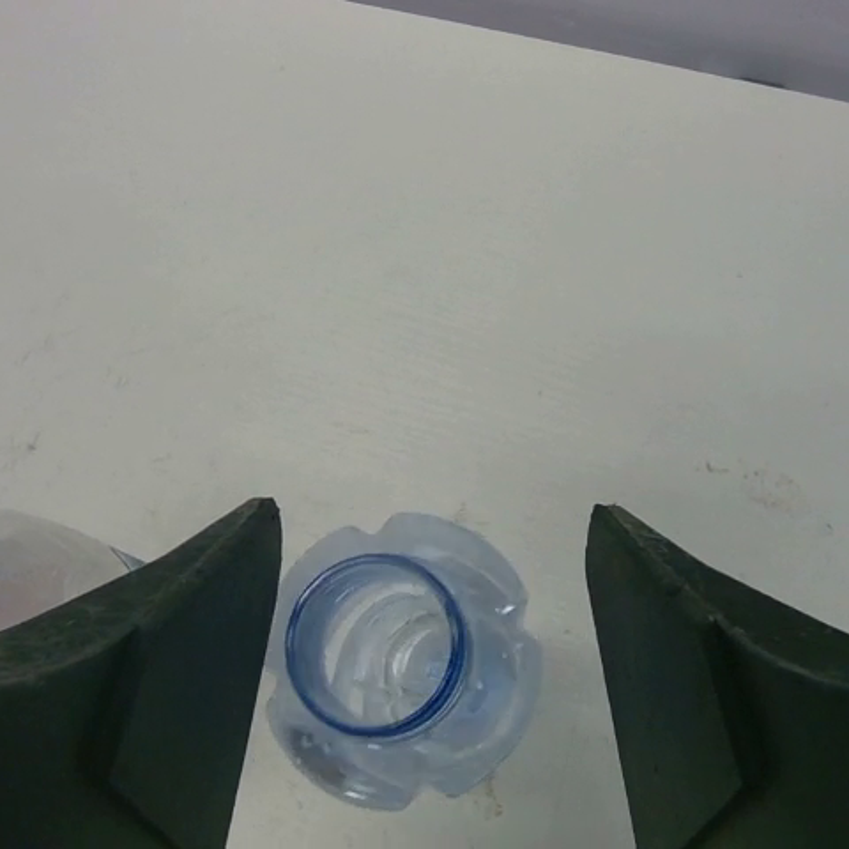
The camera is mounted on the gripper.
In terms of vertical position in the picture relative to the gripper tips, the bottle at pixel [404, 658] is further down.
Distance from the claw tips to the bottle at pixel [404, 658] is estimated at 3.1 cm.
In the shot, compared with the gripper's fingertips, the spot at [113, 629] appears lower.
